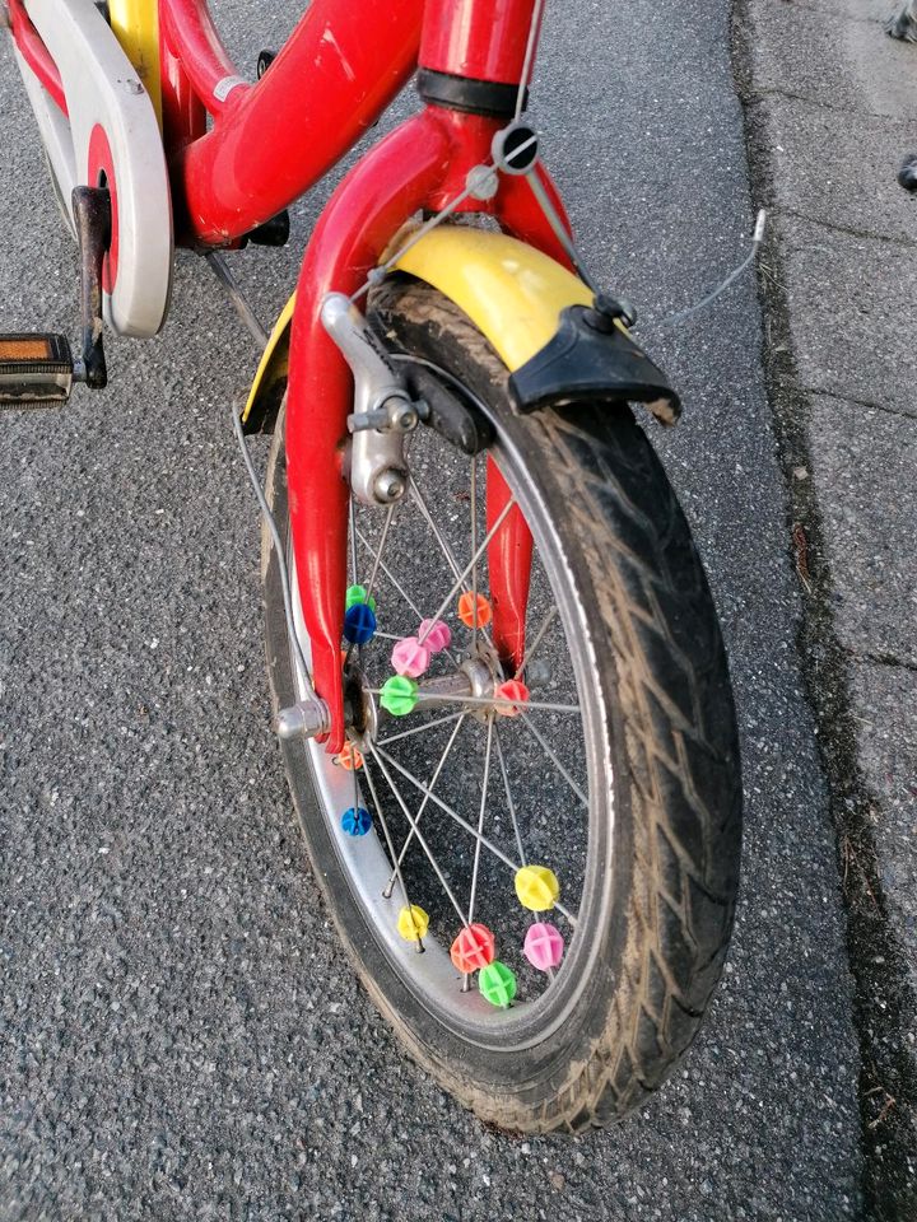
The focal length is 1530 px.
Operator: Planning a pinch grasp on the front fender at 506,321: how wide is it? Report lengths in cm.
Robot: approx. 6.2 centimeters
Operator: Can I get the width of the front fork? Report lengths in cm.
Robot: approx. 11.9 centimeters
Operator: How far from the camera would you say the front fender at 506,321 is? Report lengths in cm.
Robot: approx. 55.0 centimeters
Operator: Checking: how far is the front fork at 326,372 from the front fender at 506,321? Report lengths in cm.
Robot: approx. 10.7 centimeters
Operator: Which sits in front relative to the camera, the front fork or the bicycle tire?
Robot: the bicycle tire
